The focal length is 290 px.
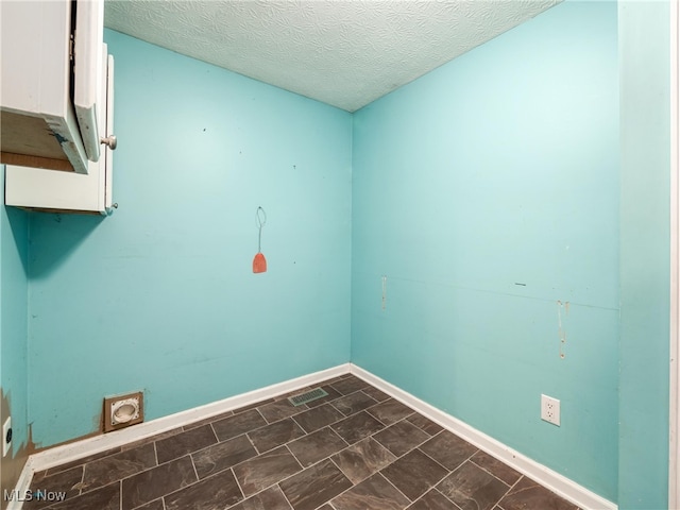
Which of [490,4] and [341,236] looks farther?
[341,236]

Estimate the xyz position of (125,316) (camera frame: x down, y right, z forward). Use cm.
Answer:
(38, -132, 177)

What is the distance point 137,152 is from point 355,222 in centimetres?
172

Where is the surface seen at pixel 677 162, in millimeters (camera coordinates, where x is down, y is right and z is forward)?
(-244, 885, 756)

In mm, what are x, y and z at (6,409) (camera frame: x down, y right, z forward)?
(661, -1425, 1232)

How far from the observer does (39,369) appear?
5.12ft

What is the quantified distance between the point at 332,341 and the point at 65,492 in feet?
5.96

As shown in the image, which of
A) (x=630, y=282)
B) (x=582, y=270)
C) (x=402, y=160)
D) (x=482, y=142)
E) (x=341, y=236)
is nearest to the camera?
(x=630, y=282)

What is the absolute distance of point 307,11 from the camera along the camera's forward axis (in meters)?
1.52

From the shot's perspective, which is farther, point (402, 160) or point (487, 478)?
point (402, 160)

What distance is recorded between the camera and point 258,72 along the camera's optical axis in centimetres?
211

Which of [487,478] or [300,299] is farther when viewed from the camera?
[300,299]

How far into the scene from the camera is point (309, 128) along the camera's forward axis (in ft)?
8.14

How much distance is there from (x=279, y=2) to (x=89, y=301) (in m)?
1.95

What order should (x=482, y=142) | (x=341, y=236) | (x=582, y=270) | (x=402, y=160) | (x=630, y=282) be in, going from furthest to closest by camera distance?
(x=341, y=236), (x=402, y=160), (x=482, y=142), (x=582, y=270), (x=630, y=282)

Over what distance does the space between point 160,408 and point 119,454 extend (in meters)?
0.28

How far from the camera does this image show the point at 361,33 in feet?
5.54

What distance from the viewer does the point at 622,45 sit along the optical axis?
847 mm

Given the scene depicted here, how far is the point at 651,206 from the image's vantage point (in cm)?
80

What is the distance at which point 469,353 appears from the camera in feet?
6.05

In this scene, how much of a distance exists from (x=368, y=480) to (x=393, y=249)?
1.52 m

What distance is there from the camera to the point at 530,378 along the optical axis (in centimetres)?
157

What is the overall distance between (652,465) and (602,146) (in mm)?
1252
